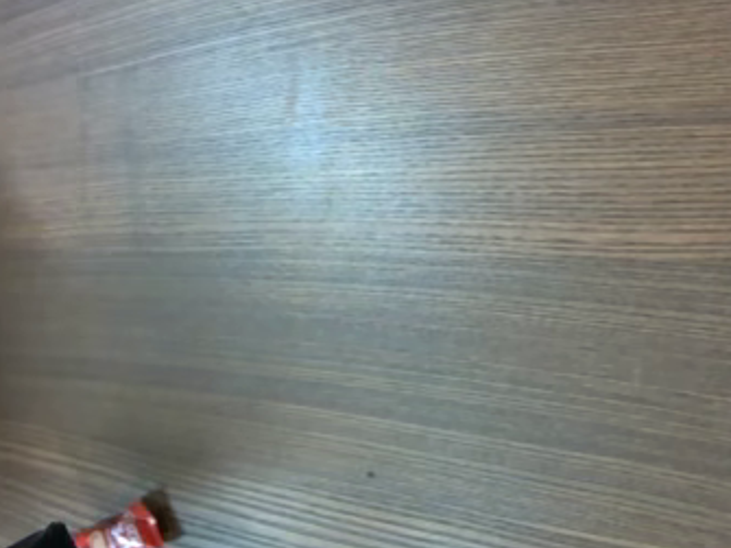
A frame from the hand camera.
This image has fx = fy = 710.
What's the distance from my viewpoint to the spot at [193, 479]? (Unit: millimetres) 409 mm
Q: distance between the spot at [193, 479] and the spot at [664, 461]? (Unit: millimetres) 261 mm
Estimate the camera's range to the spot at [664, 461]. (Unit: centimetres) 27.3 cm
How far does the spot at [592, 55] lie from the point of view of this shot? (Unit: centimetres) 28.2 cm
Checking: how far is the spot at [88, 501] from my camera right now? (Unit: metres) 0.458 m
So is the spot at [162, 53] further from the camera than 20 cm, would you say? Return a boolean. true
